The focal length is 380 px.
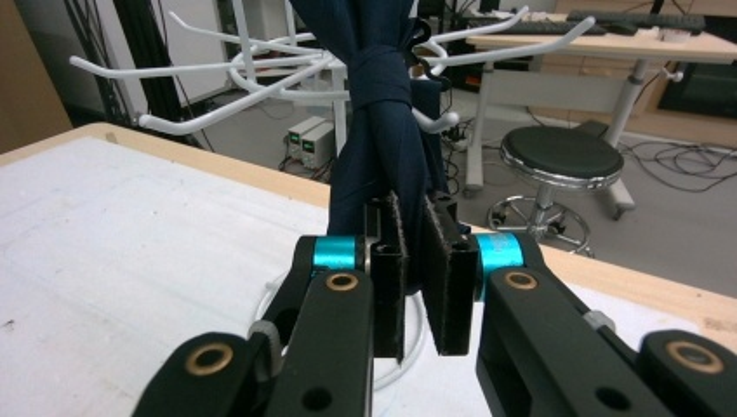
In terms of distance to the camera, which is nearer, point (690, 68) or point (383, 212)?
point (383, 212)

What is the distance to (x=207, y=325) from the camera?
0.962 feet

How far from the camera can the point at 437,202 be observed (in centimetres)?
10.0

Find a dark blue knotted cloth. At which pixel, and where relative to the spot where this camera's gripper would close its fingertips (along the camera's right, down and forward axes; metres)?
(383, 131), offset (-0.005, -0.029, -0.014)

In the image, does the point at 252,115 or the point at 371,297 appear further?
the point at 252,115

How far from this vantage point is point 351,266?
85 millimetres

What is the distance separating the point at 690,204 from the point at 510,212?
801 mm

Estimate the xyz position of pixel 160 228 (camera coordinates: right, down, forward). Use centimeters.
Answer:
(-21.4, 1.9, 39.0)

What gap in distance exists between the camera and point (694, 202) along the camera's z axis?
151.1 cm

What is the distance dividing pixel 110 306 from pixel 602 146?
3.690ft

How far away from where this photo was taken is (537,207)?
3.721 feet

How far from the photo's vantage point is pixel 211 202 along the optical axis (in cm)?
42.8

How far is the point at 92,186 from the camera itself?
460 mm

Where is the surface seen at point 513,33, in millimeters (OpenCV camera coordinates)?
(453, -544, 1159)

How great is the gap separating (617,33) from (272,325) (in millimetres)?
1500

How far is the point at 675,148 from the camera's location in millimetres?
1897

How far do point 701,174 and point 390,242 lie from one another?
7.220 feet

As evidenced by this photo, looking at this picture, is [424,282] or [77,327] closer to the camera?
[424,282]
